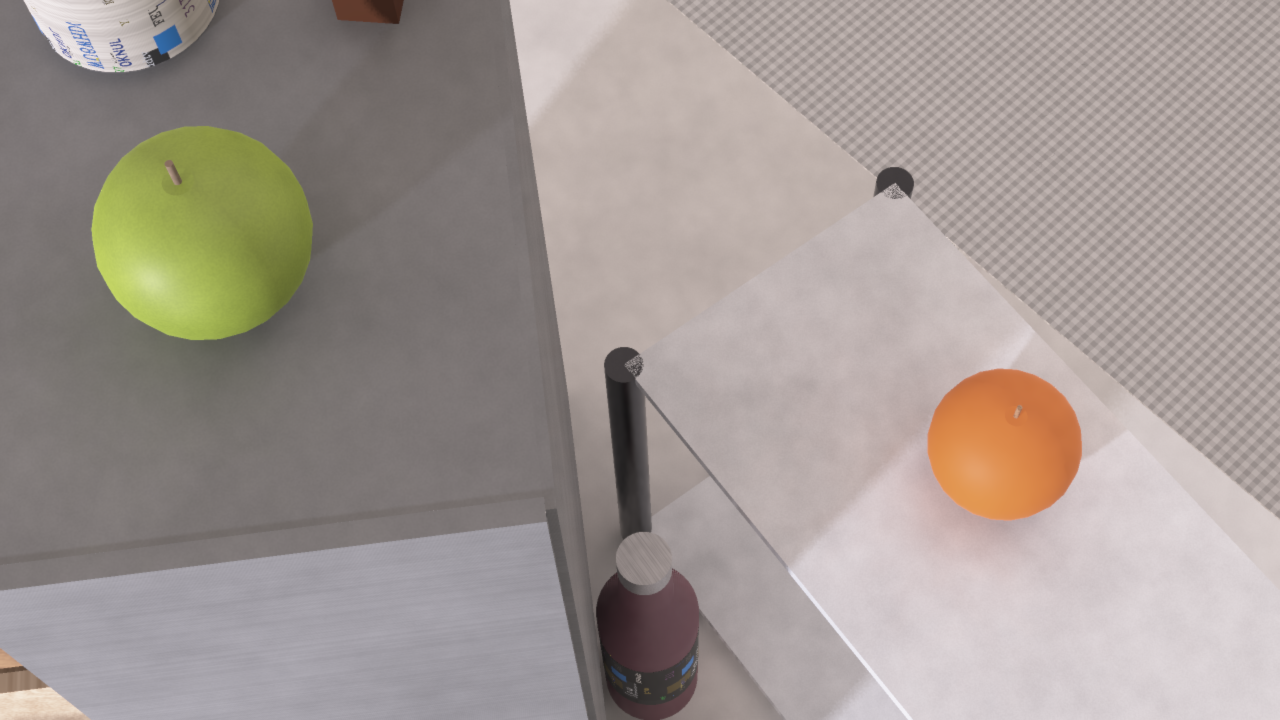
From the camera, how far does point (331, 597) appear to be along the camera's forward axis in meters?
0.57

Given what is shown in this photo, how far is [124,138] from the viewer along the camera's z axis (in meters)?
0.60

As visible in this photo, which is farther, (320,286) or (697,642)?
(697,642)

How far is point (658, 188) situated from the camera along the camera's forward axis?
128.7 centimetres

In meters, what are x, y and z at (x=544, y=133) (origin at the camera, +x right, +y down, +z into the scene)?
(-0.073, -0.172, 1.310)

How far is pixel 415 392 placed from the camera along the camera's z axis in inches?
21.85

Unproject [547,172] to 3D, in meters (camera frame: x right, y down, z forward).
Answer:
(-0.069, -0.141, 1.295)

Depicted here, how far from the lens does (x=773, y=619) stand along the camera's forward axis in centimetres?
113.3

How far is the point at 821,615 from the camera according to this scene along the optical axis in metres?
1.13

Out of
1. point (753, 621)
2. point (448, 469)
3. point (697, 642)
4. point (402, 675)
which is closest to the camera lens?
point (448, 469)

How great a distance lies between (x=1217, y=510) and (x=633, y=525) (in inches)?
15.61

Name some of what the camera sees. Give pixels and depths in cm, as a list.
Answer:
- bottle [648, 630]: 96.8 cm

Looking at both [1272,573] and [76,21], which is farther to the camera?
[1272,573]

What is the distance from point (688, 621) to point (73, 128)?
50.1 cm

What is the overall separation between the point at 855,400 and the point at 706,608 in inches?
10.57

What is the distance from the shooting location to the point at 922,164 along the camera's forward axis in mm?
2031

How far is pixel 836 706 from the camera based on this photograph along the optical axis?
1.11 metres

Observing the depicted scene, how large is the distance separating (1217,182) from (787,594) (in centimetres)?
110.5
